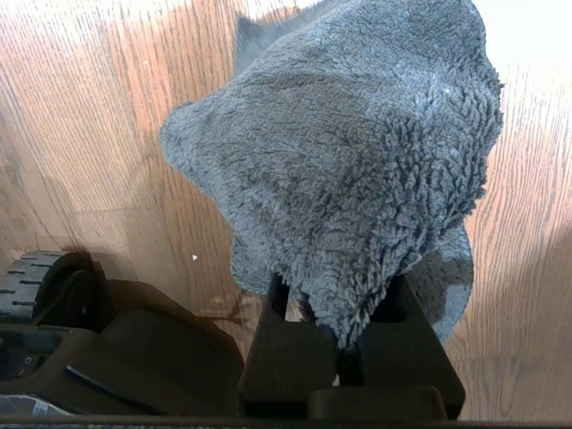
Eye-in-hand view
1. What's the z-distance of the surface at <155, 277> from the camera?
55cm
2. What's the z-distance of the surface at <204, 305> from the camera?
56cm
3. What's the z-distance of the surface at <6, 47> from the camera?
42cm
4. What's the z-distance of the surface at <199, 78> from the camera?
43cm
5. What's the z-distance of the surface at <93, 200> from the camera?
50cm
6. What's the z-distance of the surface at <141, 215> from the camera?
51cm
